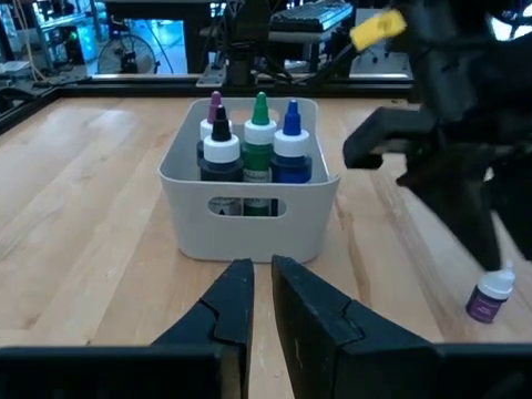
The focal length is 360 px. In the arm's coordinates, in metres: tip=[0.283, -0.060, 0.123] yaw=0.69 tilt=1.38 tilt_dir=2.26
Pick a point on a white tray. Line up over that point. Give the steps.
White tray: at (249, 216)
Going straight down, the gripper lands: below the image
Error right in the image ≈ 0.008 m
Error up in the image ≈ 0.140 m
Image right, in the arm's axes = (cos(yaw), sin(yaw)) = (cos(0.69), sin(0.69)) = (0.771, 0.637)
Image up, in the arm's axes = (-sin(yaw), cos(yaw)) = (-0.637, 0.771)
Move = error right × image right + error up × image up = 0.008 × (0.771, 0.637) + 0.140 × (-0.637, 0.771) = (-0.083, 0.113) m
Goal = tip + move = (0.283, -0.060) + (-0.083, 0.113) = (0.200, 0.053) m
Length of the move = √((-0.083)² + 0.113²) = 0.140 m
Lined up to begin with (within 0.02 m)? 0.140 ≥ 0.02, so no
